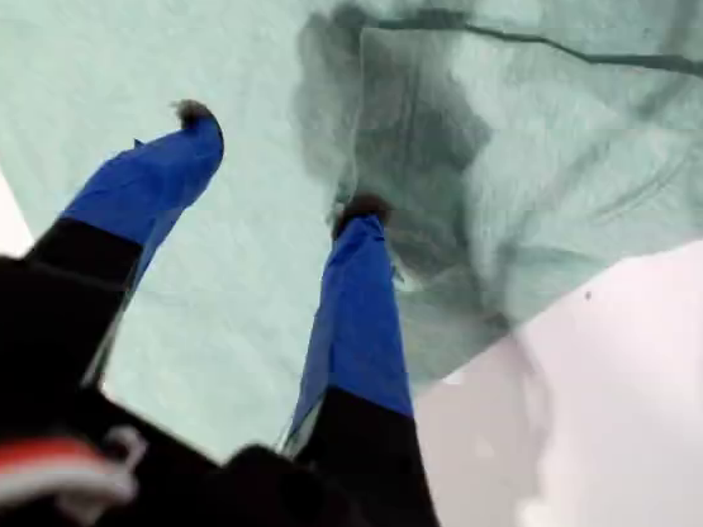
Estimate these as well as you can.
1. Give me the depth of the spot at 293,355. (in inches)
Approximately 12.0 inches.
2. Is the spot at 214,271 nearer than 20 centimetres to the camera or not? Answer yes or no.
No.
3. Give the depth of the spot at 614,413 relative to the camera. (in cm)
Approximately 26.3 centimetres.
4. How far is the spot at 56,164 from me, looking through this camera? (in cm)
Approximately 30.9 centimetres.
